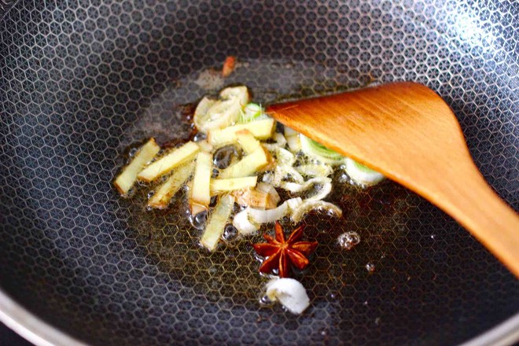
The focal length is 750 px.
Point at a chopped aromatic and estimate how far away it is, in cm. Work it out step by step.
Location: (169, 162)
Edges: (139, 178), (197, 145)
Apparent size = √((197 − 139)² + (178 − 145)²) = 67 px
Actual size ≈ 3.2 cm
Distance = focal length × actual size / apparent size = 750 × 3.2 / 67 = 35.8 cm
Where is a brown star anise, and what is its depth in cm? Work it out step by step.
Location: (285, 252)
Edges: (258, 254), (317, 243)
Apparent size = √((317 − 258)² + (254 − 243)²) = 60 px
Actual size ≈ 2.6 cm
Distance = focal length × actual size / apparent size = 750 × 2.6 / 60 = 32.5 cm
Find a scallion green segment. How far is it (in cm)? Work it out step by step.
Location: (319, 151)
Edges: (300, 139), (340, 161)
Apparent size = √((340 − 300)² + (161 − 139)²) = 46 px
Actual size ≈ 2.2 cm
Distance = focal length × actual size / apparent size = 750 × 2.2 / 46 = 35.9 cm
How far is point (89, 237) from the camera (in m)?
0.340
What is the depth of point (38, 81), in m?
0.369
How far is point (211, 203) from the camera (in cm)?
34.9
